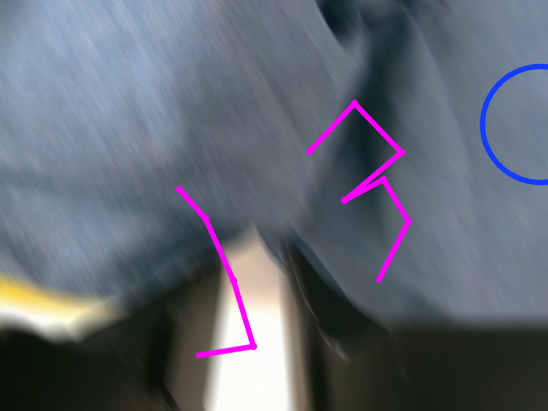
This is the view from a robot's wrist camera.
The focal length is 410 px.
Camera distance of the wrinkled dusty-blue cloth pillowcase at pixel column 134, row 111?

9.0 cm

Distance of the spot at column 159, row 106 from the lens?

9.1 cm

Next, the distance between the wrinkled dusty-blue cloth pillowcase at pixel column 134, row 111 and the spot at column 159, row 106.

0.6 cm

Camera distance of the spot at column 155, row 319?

8.0 cm

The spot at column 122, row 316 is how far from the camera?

8.2 cm

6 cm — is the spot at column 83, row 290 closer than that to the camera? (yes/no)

no

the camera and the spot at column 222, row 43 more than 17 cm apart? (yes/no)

no

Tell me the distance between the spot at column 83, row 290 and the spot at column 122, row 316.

3.0 cm

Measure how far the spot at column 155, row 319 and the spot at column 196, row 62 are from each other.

5.6 cm

